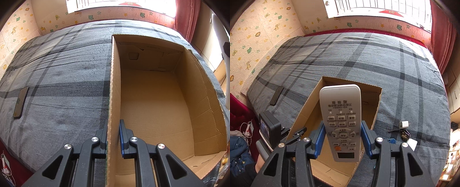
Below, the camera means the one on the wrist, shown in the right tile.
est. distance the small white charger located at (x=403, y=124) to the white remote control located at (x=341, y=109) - 10.9 inches.
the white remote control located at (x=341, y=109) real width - 1.8 inches.
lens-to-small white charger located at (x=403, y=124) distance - 10.0 inches.
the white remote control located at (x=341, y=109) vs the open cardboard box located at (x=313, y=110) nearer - The white remote control.
